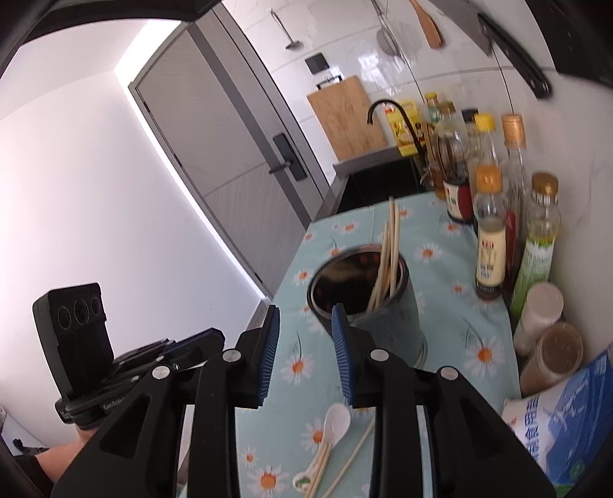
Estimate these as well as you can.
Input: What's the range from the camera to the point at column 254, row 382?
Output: Around 6.9cm.
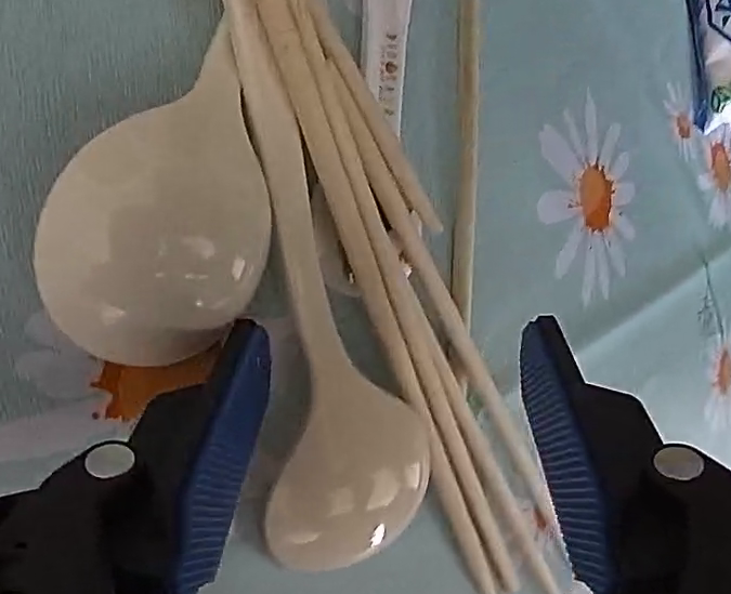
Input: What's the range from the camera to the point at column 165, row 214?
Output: Around 10.9cm.
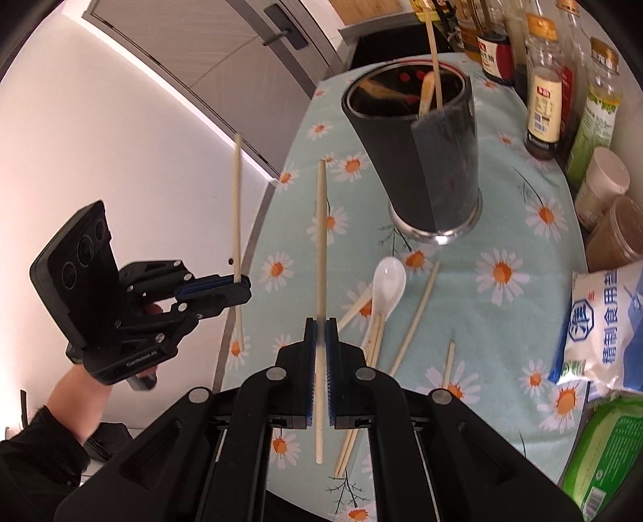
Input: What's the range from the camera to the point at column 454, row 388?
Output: Around 19.1cm.
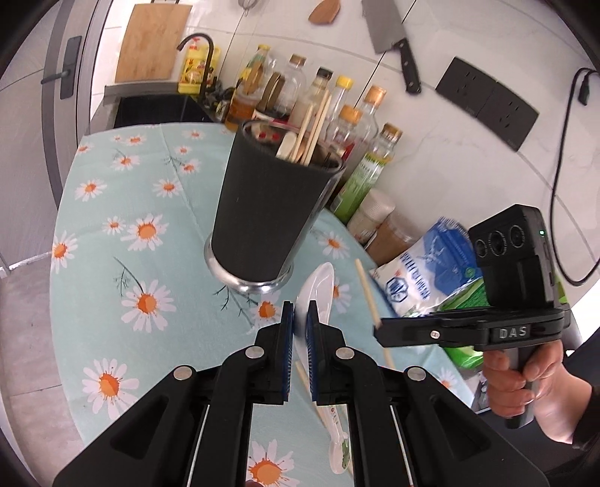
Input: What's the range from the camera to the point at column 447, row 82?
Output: Around 25.4cm.
